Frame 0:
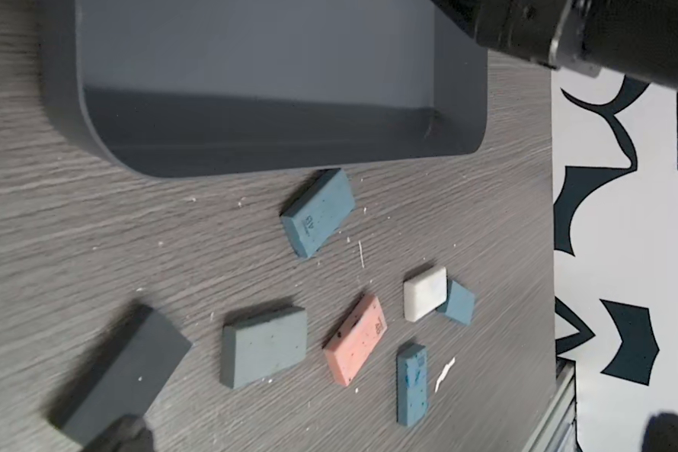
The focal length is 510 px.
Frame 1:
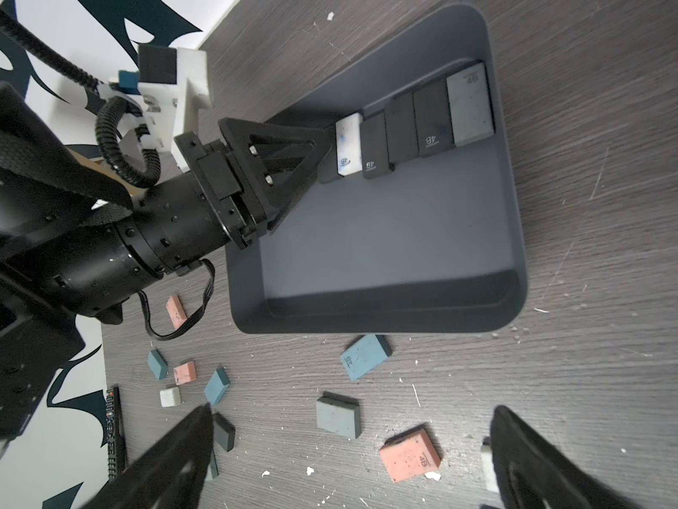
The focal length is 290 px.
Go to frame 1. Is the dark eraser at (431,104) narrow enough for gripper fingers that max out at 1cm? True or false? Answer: false
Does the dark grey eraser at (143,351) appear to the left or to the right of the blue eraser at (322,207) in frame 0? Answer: left
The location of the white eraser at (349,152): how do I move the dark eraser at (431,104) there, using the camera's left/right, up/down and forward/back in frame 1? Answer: 6.2cm to the left, 2.0cm down and 4.0cm forward
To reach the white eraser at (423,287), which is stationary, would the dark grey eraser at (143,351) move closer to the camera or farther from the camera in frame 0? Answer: farther
